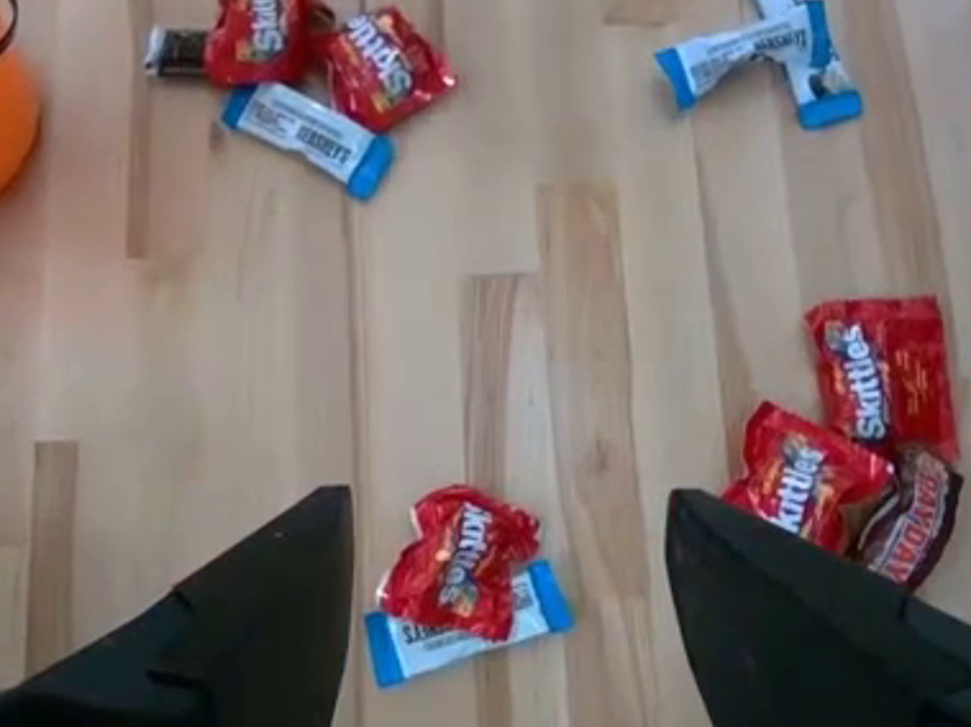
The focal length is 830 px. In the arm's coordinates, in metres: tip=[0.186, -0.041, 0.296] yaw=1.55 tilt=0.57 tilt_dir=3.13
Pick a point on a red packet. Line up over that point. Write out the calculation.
Red packet: pixel (454, 556)
Spot straight below the gripper: (466, 556)
Gap right in the image ≈ -0.005 m
Gap up in the image ≈ 0.000 m
Image right, in the arm's axes = (cos(yaw), sin(yaw)) = (cos(1.55), sin(1.55)) = (0.021, 1.000)
Image up, in the arm's axes = (-sin(yaw), cos(yaw)) = (-1.000, 0.021)
Move = gap right × image right + gap up × image up = -0.005 × (0.021, 1.000) + 0.000 × (-1.000, 0.021) = (0.000, -0.005) m
Goal = tip + move = (0.186, -0.041) + (0.000, -0.005) = (0.186, -0.046) m
Distance to move = √(0.000² + (-0.005)²) = 0.005 m
Lined up already (within 0.02 m)? 0.005 < 0.02, so yes
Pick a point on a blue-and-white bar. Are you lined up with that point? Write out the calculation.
Blue-and-white bar: pixel (465, 646)
Spot straight below the gripper: (466, 556)
Gap right in the image ≈ 0.000 m
Gap up in the image ≈ -0.041 m
Image right, in the arm's axes = (cos(yaw), sin(yaw)) = (cos(1.55), sin(1.55)) = (0.021, 1.000)
Image up, in the arm's axes = (-sin(yaw), cos(yaw)) = (-1.000, 0.021)
Move = gap right × image right + gap up × image up = 0.000 × (0.021, 1.000) + (-0.041) × (-1.000, 0.021) = (0.041, -0.001) m
Goal = tip + move = (0.186, -0.041) + (0.041, -0.001) = (0.227, -0.042) m
Distance to move = √(0.041² + (-0.001)²) = 0.041 m
Lined up (within 0.02 m)? 0.041 ≥ 0.02, so no
